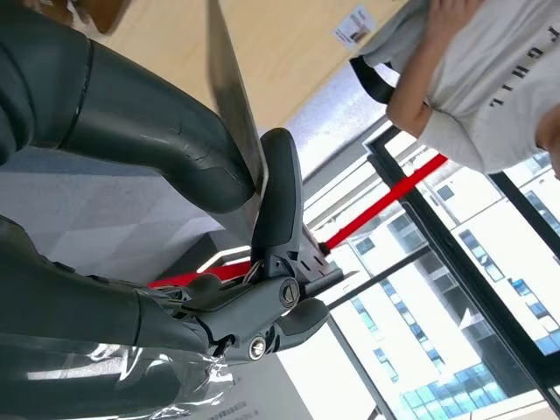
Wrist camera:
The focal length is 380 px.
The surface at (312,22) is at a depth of 20 inches.
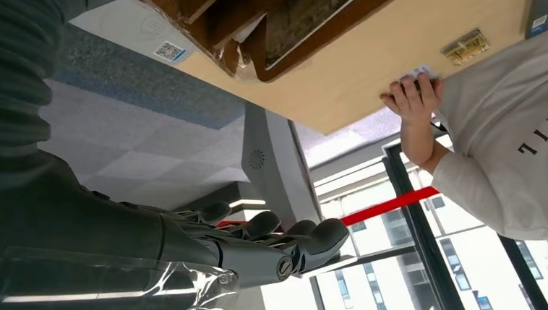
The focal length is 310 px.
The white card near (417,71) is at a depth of 22 inches.
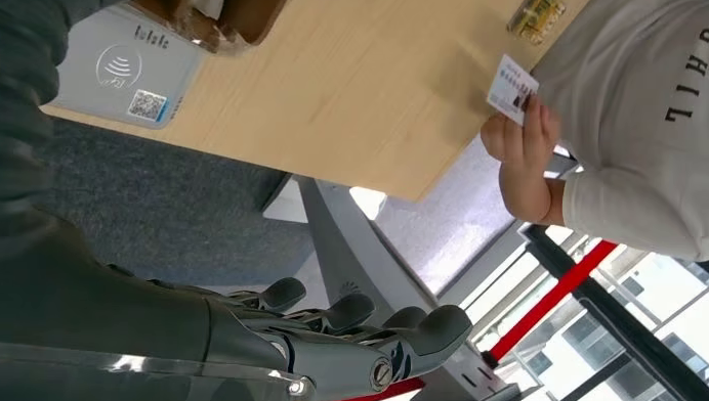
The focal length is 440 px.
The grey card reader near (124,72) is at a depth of 12 inches.
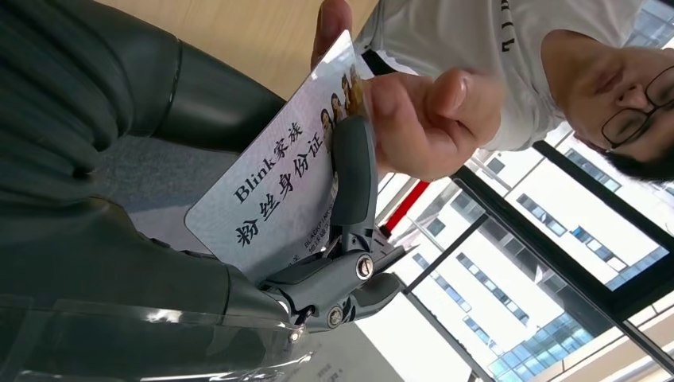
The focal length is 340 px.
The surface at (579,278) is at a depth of 117 inches.
